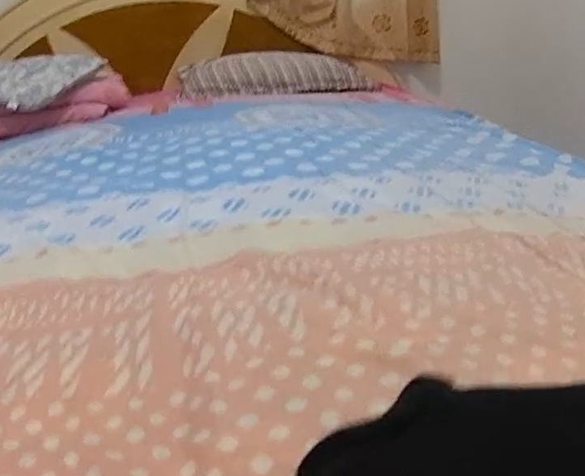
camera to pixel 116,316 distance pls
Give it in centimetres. 34.9 cm.
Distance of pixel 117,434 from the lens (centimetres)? 24.0 cm.
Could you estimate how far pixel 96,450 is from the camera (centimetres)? 22.6 cm.
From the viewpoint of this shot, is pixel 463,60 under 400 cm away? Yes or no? Yes.
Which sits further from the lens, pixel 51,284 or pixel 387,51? Pixel 387,51.
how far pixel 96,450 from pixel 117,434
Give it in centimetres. 1.6 cm.
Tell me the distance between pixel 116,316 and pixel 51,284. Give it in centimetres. 9.1 cm.
